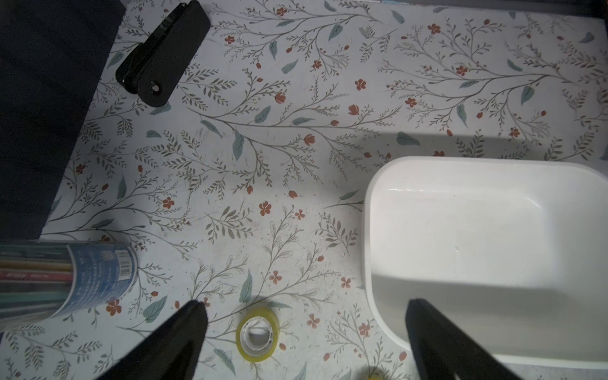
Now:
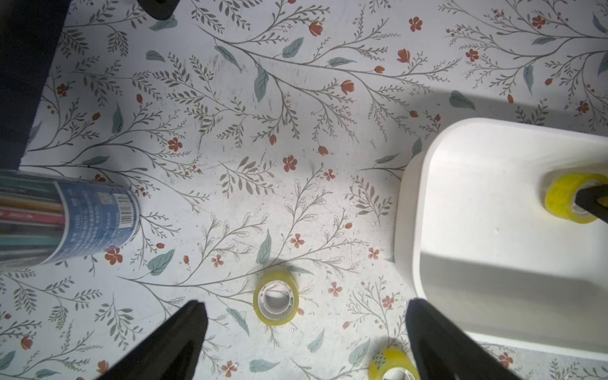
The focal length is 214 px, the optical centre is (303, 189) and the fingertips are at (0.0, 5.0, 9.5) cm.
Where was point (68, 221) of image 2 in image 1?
[75, 278]
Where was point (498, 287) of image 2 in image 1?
[466, 304]
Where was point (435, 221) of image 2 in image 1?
[397, 246]
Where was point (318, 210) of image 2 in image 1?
[292, 247]
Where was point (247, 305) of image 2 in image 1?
[233, 344]
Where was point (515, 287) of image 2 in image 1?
[483, 302]
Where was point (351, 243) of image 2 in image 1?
[324, 274]
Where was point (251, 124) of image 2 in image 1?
[231, 179]
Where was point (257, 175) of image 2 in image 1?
[238, 222]
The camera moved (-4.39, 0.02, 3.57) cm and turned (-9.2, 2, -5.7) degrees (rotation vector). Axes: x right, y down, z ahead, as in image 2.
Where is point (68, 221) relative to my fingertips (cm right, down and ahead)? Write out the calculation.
Match in image 1: (75, 278)
Lens distortion: small
Corrected for the turn = (75, 278) rotated by (9.2, -2, 5.7) degrees = (63, 220)
Disparity in x = 63 - 68 = -5 px, too small to triangulate
Depth by eye ~ 16.0 cm
Right of the camera ~ -17.7 cm
Down from the camera ~ 2.3 cm
Offset = (right, down, depth) - fingertips = (-17.7, 2.3, 16.0) - (0.0, 5.0, 9.5) = (-17.7, -2.7, 6.5) cm
Would the fingertips close on that exact spot? no
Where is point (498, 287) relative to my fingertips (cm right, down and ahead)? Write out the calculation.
Match in image 1: (466, 304)
Lens distortion: small
Corrected for the turn = (466, 304) rotated by (9.2, -2, 5.7) degrees = (434, 274)
Disparity in x = 434 - 498 = -64 px
Pixels from centre = 434 - 303 = 131 px
Depth = (focal length * move right - pixels from centre * move ahead) / disparity = (214 * (-4.39) - 131 * 3.57) / (-64) = (-939.46 - 467.67) / (-64) = -1407.13 / (-64) = 22.0 cm
Right of the camera ~ 20.1 cm
Down from the camera ~ 9.5 cm
Offset = (right, down, depth) - fingertips = (20.1, 9.5, 22.0) - (0.0, 5.0, 9.5) = (20.1, 4.5, 12.5) cm
Would the fingertips close on that exact spot? no
